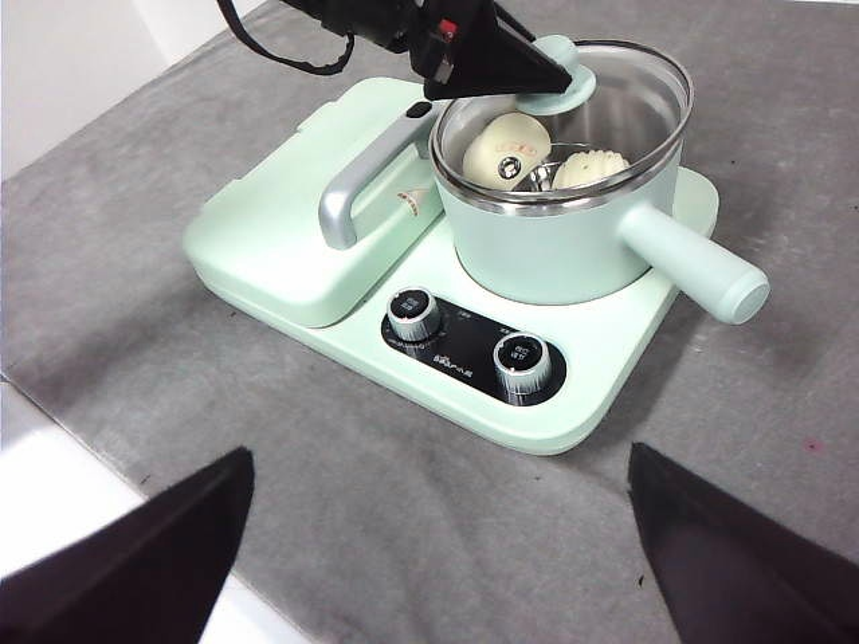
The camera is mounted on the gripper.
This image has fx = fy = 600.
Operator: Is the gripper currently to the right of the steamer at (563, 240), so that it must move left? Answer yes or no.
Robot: no
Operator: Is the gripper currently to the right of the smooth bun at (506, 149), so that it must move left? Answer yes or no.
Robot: no
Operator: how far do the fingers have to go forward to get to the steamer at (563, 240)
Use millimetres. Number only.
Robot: 240
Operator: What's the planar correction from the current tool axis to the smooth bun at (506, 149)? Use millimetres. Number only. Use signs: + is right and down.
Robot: 45, -31
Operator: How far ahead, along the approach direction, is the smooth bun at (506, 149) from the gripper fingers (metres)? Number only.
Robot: 0.321
